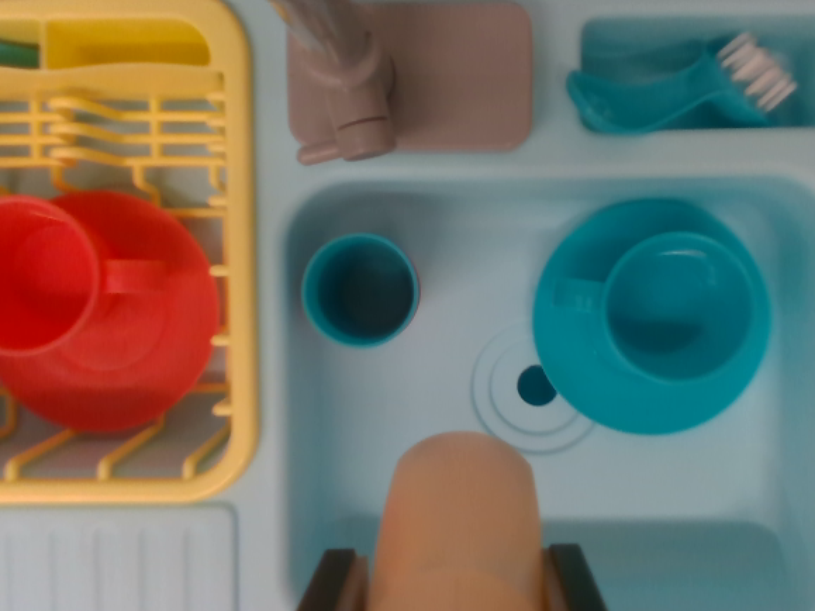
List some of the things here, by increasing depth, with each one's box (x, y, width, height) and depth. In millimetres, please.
1. teal brush: [567, 32, 231, 102], 320 mm
2. red mug: [0, 191, 220, 240], 350 mm
3. teal mug: [301, 234, 118, 114], 359 mm
4. red saucer: [0, 191, 220, 241], 360 mm
5. teal saucer: [533, 200, 238, 235], 365 mm
6. teal mug: [553, 232, 213, 151], 366 mm

